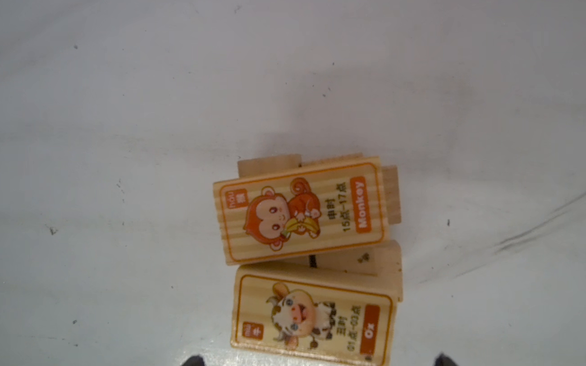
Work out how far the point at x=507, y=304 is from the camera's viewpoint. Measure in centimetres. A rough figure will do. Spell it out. fifteen centimetres
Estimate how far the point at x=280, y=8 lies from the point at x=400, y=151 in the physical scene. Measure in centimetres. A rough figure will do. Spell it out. nine centimetres
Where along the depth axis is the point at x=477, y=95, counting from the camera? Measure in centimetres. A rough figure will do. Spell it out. fifteen centimetres
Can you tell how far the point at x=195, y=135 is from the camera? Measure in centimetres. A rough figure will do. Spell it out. seventeen centimetres
